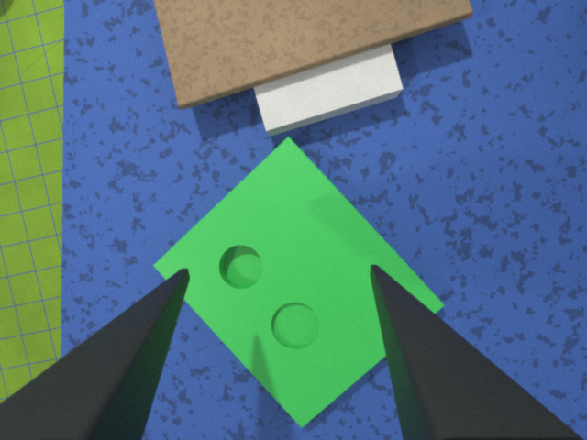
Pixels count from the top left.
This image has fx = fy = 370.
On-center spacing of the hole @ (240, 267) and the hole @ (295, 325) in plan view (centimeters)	4
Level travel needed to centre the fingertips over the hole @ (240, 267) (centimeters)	3
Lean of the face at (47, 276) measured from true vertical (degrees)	90
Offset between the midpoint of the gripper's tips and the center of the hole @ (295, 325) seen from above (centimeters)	4
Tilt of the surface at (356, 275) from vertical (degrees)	90
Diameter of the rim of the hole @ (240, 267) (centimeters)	2
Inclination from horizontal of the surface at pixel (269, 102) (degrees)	0
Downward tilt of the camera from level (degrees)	85
